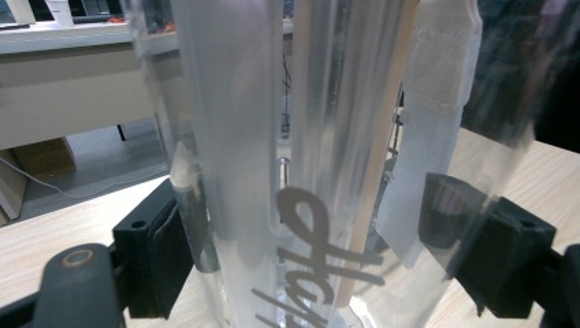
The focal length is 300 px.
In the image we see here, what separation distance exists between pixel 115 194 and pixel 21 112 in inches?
47.56

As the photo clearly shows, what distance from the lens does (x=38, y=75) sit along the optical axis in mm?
1161

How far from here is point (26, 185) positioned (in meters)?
1.46

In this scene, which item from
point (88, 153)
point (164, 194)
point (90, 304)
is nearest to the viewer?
point (90, 304)

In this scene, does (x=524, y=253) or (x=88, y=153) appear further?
(x=88, y=153)

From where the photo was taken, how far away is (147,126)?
2.11 meters

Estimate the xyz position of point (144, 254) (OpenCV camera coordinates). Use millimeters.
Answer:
(-32, 21, 66)

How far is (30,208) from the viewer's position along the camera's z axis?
133.9cm

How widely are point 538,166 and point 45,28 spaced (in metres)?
1.60

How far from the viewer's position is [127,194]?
0.38 meters

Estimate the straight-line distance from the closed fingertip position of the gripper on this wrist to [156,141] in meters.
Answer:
2.01

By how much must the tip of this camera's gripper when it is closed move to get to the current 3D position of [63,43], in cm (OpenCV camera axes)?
(-88.1, -47.3, 102.3)

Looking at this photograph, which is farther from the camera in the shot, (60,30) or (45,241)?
(60,30)

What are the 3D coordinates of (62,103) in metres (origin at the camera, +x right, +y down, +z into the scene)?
(-0.960, -0.256, 1.245)

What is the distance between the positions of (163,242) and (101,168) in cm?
185.2

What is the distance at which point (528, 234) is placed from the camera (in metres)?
0.06

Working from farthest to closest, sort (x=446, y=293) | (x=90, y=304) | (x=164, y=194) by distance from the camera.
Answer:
(x=446, y=293) > (x=164, y=194) > (x=90, y=304)

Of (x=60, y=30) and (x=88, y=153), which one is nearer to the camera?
(x=60, y=30)

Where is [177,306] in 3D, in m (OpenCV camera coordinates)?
(-0.091, 0.117, 0.240)

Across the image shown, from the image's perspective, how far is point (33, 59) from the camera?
1127mm

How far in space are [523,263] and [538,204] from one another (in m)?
0.36

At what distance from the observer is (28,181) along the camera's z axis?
148.3 cm

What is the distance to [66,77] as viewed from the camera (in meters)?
1.21

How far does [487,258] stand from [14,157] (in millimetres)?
1917

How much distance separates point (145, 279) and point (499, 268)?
0.08 m

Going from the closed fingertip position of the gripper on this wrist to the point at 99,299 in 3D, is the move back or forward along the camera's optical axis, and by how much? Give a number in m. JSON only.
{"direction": "back", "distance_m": 0.063}

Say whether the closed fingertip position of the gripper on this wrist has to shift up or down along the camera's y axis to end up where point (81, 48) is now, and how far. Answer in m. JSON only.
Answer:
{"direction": "up", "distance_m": 0.472}
